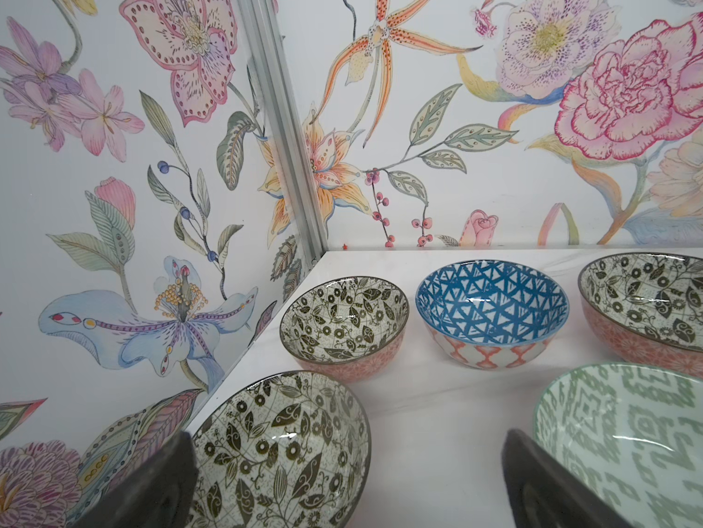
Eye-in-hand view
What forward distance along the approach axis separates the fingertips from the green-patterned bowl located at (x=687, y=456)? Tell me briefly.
Approximately 48mm.

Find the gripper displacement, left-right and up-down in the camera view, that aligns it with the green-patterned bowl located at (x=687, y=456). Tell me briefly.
That's 188mm right and 76mm down.

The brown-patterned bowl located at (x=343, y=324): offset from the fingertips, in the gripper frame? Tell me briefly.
Move the gripper 4mm left, 106mm down and 209mm forward.

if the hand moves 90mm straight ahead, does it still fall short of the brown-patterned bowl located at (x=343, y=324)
Yes

